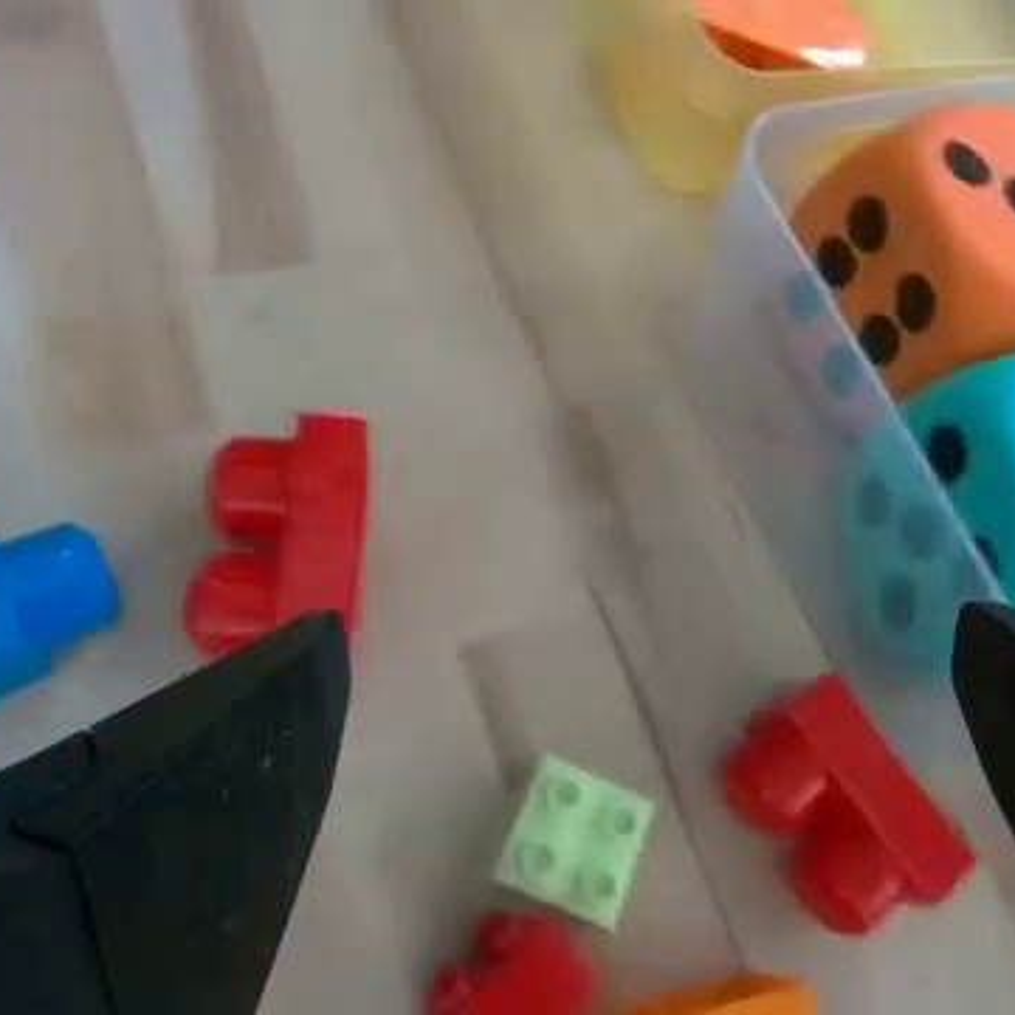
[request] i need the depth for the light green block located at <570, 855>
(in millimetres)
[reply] 221 millimetres
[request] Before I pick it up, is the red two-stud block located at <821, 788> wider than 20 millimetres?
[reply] Yes
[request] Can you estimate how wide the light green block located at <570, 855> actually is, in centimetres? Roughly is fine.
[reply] 3 centimetres
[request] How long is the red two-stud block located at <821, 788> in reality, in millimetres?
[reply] 59 millimetres
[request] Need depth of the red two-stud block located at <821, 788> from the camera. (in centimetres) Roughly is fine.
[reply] 24 centimetres
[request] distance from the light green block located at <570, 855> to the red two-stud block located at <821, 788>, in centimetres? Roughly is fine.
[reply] 7 centimetres
